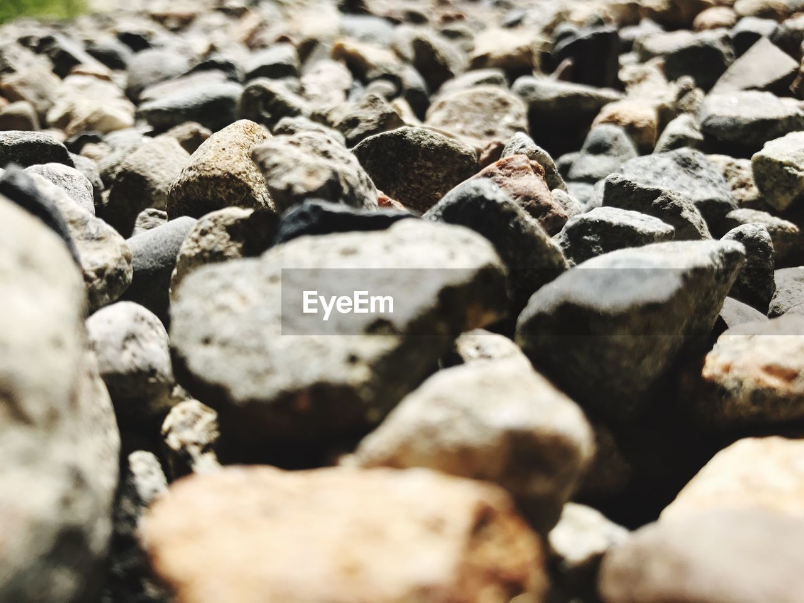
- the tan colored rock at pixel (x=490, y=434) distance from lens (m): 0.131
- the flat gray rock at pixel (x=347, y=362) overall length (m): 0.048
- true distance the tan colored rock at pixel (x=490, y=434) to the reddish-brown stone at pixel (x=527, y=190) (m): 0.080
